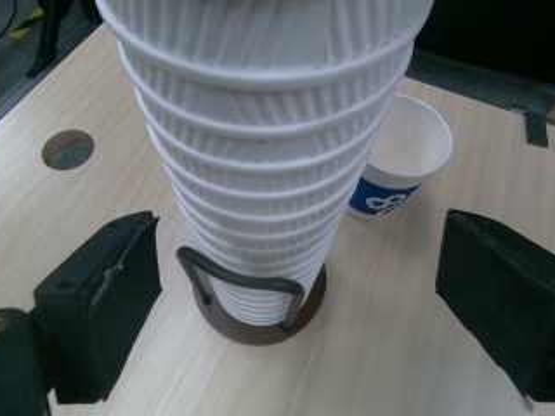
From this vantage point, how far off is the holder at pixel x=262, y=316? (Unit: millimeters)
Roughly 257 mm.

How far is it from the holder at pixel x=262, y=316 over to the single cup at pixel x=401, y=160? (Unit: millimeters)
Roughly 177 mm.

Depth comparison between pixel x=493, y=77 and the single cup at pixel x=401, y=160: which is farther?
Pixel x=493, y=77.

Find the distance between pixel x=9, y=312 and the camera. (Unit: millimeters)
Roughly 62 mm.

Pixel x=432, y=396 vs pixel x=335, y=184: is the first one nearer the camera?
No.

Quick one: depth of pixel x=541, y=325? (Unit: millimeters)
Roughly 57 mm.

